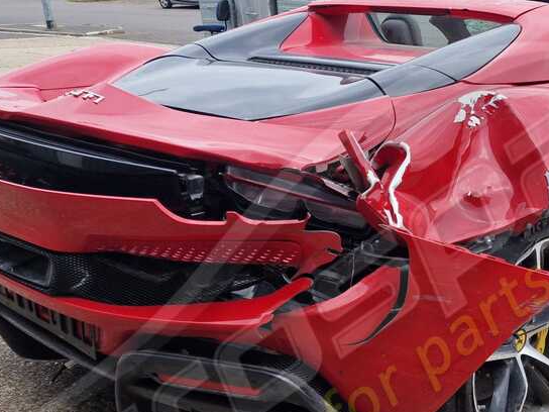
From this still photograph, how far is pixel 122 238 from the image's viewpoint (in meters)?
2.03

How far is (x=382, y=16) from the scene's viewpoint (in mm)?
3595

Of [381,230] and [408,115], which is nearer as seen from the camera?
[381,230]

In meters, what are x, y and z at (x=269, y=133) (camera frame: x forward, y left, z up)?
(2.12, 0.01, 0.18)

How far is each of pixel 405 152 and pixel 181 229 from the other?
0.56 m

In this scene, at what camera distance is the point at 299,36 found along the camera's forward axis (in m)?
3.37

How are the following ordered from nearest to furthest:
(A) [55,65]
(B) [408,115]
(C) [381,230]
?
(C) [381,230], (B) [408,115], (A) [55,65]

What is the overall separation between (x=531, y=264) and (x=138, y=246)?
1.06 meters

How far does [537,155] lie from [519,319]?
18.0 inches

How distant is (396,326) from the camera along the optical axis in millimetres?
1949

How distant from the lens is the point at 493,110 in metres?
2.16

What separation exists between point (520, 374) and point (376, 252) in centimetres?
75

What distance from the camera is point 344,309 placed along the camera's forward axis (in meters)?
1.91

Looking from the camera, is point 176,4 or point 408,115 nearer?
point 408,115

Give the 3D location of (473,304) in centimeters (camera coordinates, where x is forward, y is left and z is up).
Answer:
(199, -49, -24)

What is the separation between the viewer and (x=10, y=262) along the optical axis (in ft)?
8.05

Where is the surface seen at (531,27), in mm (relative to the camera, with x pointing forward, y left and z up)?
(2683, -834, 582)

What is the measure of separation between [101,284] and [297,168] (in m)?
0.61

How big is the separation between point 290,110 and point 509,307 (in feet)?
2.58

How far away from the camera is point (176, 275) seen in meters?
2.04

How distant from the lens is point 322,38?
3405 mm

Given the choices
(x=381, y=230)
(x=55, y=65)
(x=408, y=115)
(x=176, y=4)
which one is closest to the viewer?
(x=381, y=230)

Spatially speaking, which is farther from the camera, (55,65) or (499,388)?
(55,65)
